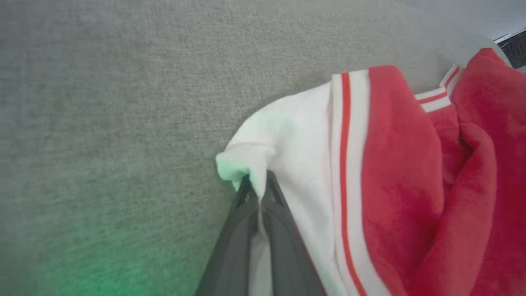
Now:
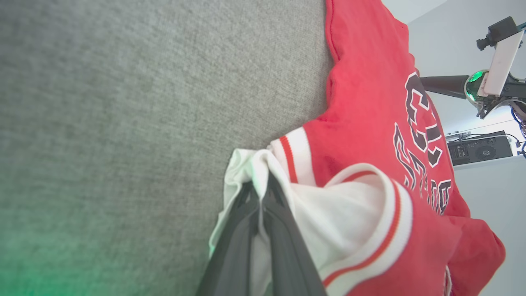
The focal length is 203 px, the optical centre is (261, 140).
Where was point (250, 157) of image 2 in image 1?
moved
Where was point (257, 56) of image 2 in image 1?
out of view
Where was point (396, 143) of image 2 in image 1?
out of view
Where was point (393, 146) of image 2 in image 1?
out of view
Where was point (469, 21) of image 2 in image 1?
out of view
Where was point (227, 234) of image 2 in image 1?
on the gripper
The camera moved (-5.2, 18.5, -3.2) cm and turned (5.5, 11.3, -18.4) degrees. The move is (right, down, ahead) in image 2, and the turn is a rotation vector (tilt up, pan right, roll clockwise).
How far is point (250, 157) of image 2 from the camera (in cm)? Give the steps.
Same point in image 1: it moved, so can't triangulate
Depth: about 8.0 cm
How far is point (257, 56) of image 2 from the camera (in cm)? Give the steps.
Same point in image 1: out of view, so can't triangulate
Depth: about 8.9 cm
